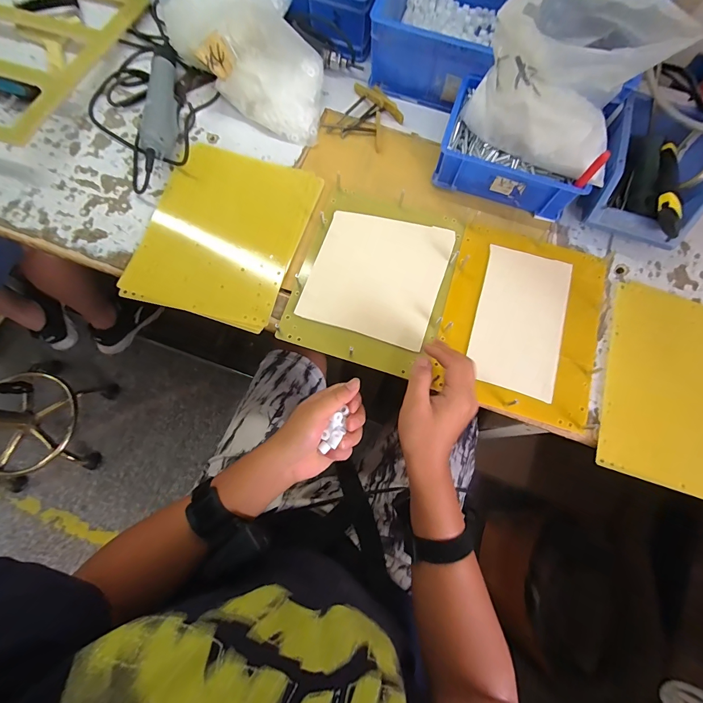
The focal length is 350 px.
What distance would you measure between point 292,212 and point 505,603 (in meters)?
0.99

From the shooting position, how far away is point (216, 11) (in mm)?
442

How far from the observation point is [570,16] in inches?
15.69

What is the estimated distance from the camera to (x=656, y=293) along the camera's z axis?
0.47 meters

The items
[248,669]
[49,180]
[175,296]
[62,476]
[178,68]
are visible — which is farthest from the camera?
[62,476]

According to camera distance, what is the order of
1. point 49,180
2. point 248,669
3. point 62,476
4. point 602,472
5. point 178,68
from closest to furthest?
point 248,669
point 49,180
point 178,68
point 602,472
point 62,476

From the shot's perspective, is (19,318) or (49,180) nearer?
(49,180)

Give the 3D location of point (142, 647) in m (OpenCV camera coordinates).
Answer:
(-0.133, 0.189, 0.223)

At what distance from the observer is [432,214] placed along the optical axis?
49.4 centimetres

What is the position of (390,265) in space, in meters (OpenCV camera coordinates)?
(0.052, -0.114, 0.465)

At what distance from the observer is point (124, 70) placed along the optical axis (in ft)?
1.82

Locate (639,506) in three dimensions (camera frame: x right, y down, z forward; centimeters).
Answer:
(66.7, 35.8, 80.9)

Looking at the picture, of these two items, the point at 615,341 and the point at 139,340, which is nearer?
the point at 615,341

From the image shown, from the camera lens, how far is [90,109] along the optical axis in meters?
0.52

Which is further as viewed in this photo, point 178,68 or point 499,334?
point 178,68

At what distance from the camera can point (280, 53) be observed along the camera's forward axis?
0.48 meters

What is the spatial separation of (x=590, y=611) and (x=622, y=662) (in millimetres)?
155

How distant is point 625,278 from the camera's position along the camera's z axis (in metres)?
0.47

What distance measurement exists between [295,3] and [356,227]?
351mm

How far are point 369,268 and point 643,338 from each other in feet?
1.19

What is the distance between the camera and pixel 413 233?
0.48m

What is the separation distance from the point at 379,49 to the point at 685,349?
58.3 centimetres

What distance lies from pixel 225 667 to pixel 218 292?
14.44 inches
